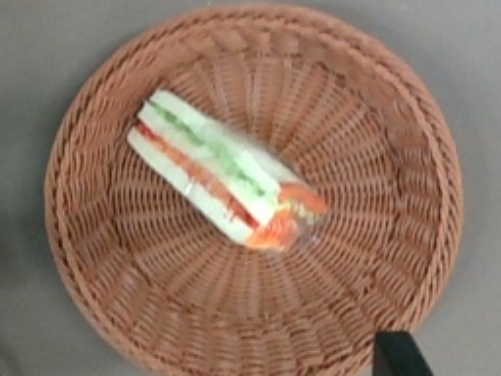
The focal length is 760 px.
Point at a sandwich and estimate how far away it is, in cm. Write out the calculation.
Location: (227, 169)
Endpoints: (193, 204), (249, 141)
Size in the image = sqrt((249 - 193)**2 + (204 - 141)**2) = 84 px
True size ~ 5.4 cm
Distance from the camera = focal length * true size / size in the image = 760 * 5.4 / 84 = 48.9 cm
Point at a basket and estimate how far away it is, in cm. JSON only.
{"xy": [402, 110], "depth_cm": 53.1}
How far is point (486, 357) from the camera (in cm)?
61.3
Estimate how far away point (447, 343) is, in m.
0.611
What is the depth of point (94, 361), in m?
0.619
